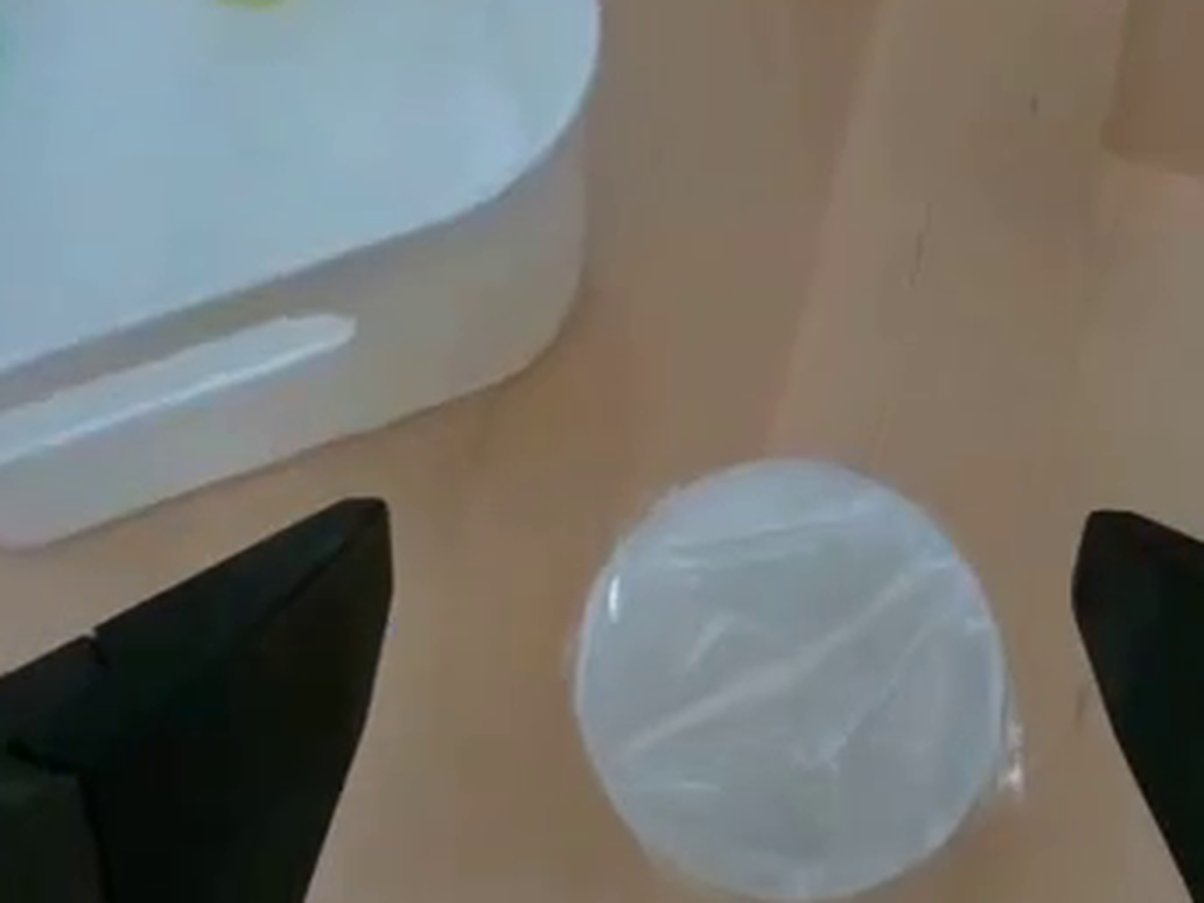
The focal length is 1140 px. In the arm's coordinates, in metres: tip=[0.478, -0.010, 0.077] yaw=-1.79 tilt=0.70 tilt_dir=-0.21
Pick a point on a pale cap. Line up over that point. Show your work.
Pale cap: at (796, 673)
Spot straight below the gripper: (730, 586)
Gap right in the image ≈ 0.007 m
Gap up in the image ≈ -0.009 m
Image right, in the arm's axes = (cos(yaw), sin(yaw)) = (cos(-1.79), sin(-1.79)) = (-0.217, -0.976)
Image up, in the arm's axes = (-sin(yaw), cos(yaw)) = (0.976, -0.217)
Move = gap right * image right + gap up * image up = 0.007 * (-0.217, -0.976) + (-0.009) * (0.976, -0.217) = (-0.010, -0.005) m
New position = tip + move = (0.478, -0.010) + (-0.010, -0.005) = (0.468, -0.015) m
Length of the move = sqrt((-0.010)^2 + (-0.005)^2) = 0.011 m
Lined up already (within 0.02 m)? 0.011 < 0.02, so yes
